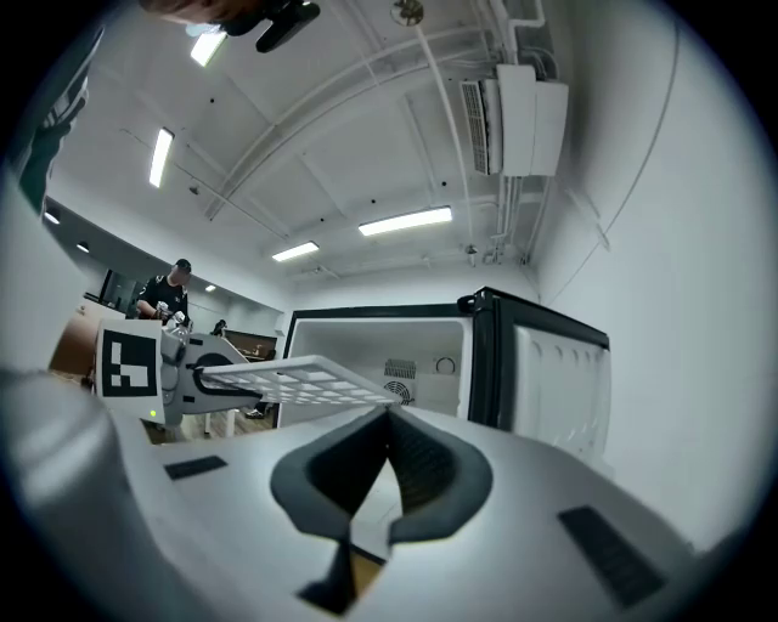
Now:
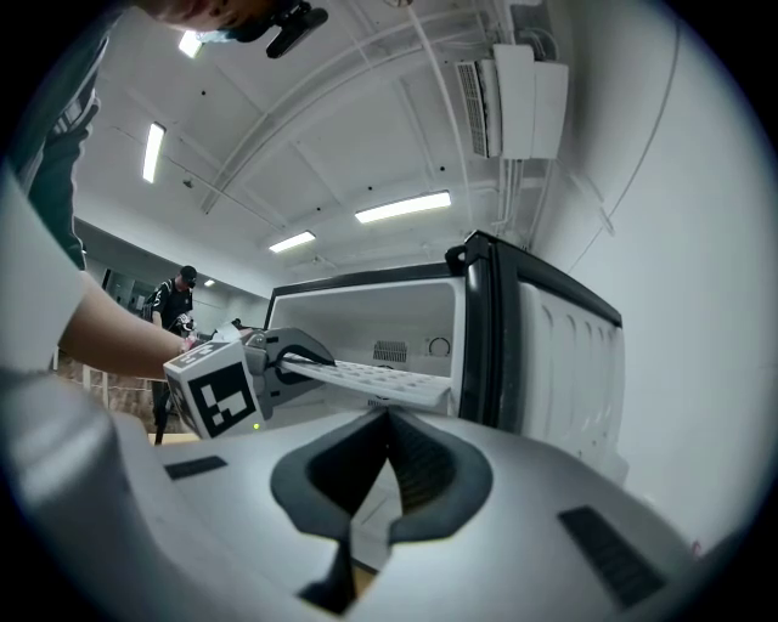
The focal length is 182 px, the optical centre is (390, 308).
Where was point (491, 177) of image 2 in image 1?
[491, 193]
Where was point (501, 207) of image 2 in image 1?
[500, 221]
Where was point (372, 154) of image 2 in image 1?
[376, 169]
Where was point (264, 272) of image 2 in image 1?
[266, 280]
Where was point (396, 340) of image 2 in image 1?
[406, 359]
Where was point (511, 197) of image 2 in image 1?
[510, 212]
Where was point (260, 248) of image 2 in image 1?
[263, 256]
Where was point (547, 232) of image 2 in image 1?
[545, 246]
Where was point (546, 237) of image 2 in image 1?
[544, 251]
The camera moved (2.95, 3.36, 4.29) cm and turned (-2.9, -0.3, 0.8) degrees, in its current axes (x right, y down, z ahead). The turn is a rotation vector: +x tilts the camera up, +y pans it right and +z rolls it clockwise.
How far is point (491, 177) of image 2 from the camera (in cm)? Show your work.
Match in image 1: (491, 193)
Lens distortion: too large to triangulate
Estimated depth ≈ 185.6 cm
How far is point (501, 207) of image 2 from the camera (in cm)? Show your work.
Match in image 1: (500, 221)
Lens distortion: too large to triangulate
Estimated depth ≈ 212.1 cm
